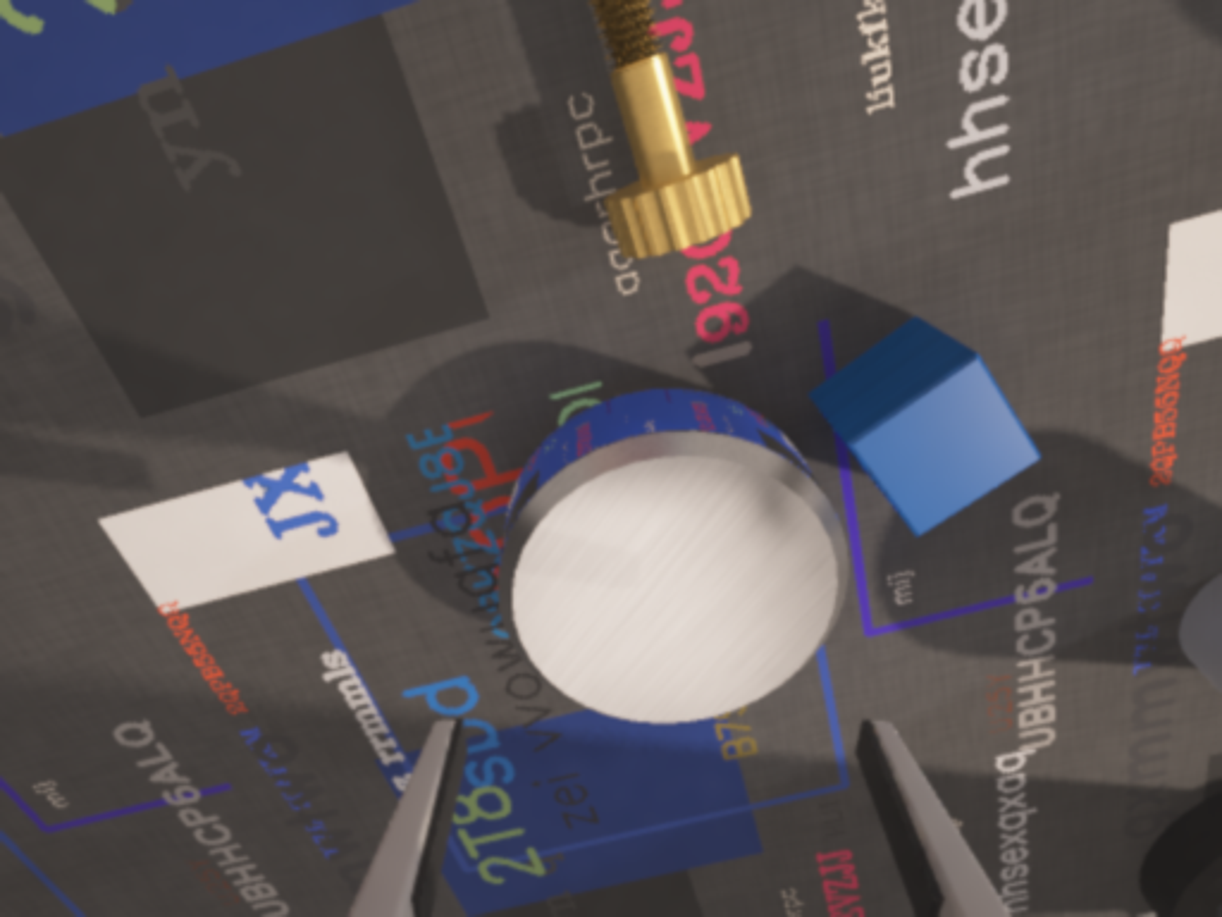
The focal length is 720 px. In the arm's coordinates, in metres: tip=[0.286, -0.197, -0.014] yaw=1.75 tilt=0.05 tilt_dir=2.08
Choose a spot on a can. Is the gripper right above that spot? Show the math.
Can: pixel (669, 557)
Going straight down, the gripper lands at: (645, 612)
Error right in the picture ≈ 0.006 m
Error up in the picture ≈ 0.015 m
Picture right, in the arm's axes = (cos(yaw), sin(yaw)) = (cos(1.75), sin(1.75)) = (-0.178, 0.984)
Picture up, in the arm's axes = (-sin(yaw), cos(yaw)) = (-0.984, -0.178)
Move = error right × picture right + error up × picture up = 0.006 × (-0.178, 0.984) + 0.015 × (-0.984, -0.178) = (-0.016, 0.003) m
Target = tip + move = (0.286, -0.197) + (-0.016, 0.003) = (0.270, -0.194) m
Length of the move = √((-0.016)² + 0.003²) = 0.016 m
Lined up (within 0.02 m)? 0.016 < 0.02, so yes
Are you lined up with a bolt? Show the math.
Bolt: pixel (662, 146)
Going straight down, the gripper lands at: (645, 612)
Error right in the picture ≈ 0.003 m
Error up in the picture ≈ 0.101 m
Picture right, in the arm's axes = (cos(yaw), sin(yaw)) = (cos(1.75), sin(1.75)) = (-0.178, 0.984)
Picture up, in the arm's axes = (-sin(yaw), cos(yaw)) = (-0.984, -0.178)
Move = error right × picture right + error up × picture up = 0.003 × (-0.178, 0.984) + 0.101 × (-0.984, -0.178) = (-0.100, -0.015) m
Target = tip + move = (0.286, -0.197) + (-0.100, -0.015) = (0.186, -0.212) m
Length of the move = √((-0.100)² + (-0.015)²) = 0.101 m
Lined up (within 0.02 m)? 0.101 ≥ 0.02, so no
